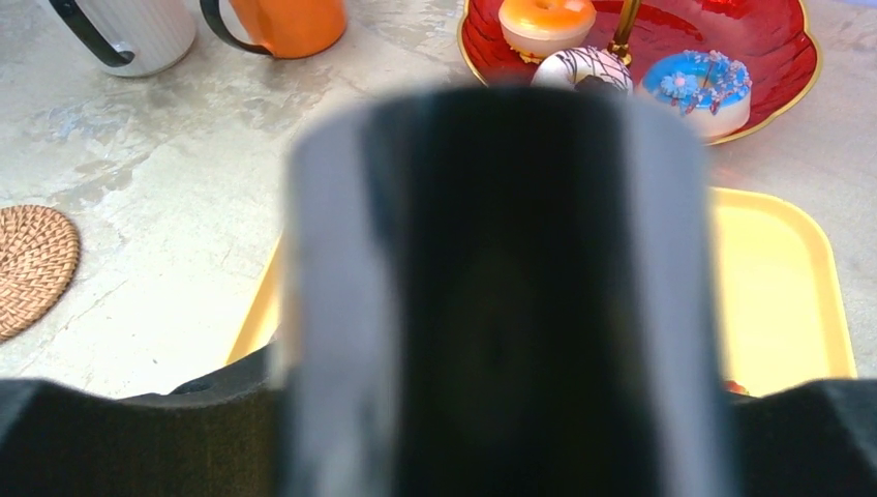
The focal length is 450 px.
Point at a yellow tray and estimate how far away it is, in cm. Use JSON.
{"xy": [784, 321], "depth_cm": 23.5}
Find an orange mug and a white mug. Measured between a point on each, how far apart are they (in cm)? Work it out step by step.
Orange mug: at (294, 28), depth ≈ 33.5 cm
White mug: at (135, 33), depth ≈ 33.0 cm
Offset in the image plane ≈ 11.7 cm
Depth offset = 33.5 - 33.0 = 0.5 cm
Straight-line distance = sqrt(offset in the image plane^2 + depth offset^2) = sqrt(11.7^2 + 0.5^2) = 11.7 cm
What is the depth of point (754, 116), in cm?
27.6
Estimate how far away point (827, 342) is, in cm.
22.5
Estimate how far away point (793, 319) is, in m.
0.235
